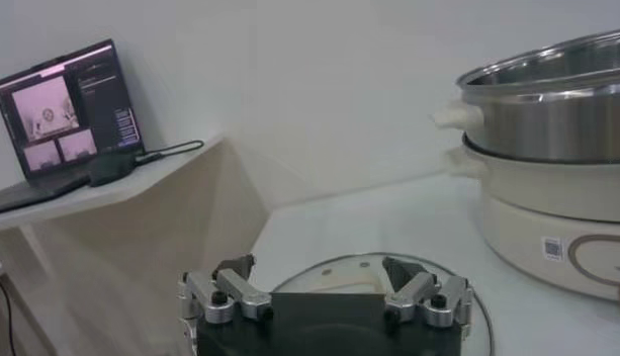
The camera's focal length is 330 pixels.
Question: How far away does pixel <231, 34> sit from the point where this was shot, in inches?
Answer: 27.2 inches.

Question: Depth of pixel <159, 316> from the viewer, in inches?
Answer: 39.0 inches.

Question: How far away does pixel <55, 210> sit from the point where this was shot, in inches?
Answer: 18.5 inches.

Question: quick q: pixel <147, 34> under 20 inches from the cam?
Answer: No.

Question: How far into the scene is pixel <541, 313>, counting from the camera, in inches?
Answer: 13.2 inches.

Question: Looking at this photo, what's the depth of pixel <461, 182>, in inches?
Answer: 25.4 inches.

